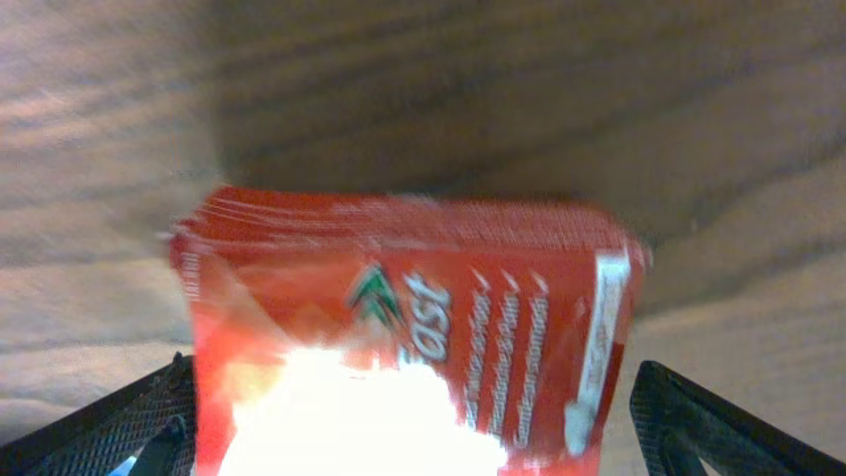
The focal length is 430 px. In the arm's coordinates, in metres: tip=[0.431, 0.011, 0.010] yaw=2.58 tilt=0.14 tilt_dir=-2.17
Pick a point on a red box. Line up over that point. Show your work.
Red box: at (411, 304)
Spot straight below the gripper: (418, 393)
Gap right in the image ≈ -0.002 m
Gap up in the image ≈ 0.027 m
Image right, in the arm's axes = (cos(yaw), sin(yaw)) = (cos(2.58), sin(2.58)) = (-0.846, 0.533)
Image up, in the arm's axes = (-sin(yaw), cos(yaw)) = (-0.533, -0.846)
Move = gap right · image right + gap up · image up = -0.002 · (-0.846, 0.533) + 0.027 · (-0.533, -0.846) = (-0.013, -0.024) m
Target = tip + move = (0.431, 0.011) + (-0.013, -0.024) = (0.418, -0.013) m
Length of the move = √((-0.013)² + (-0.024)²) = 0.027 m
Already lined up (within 0.02 m)? 0.027 ≥ 0.02, so no
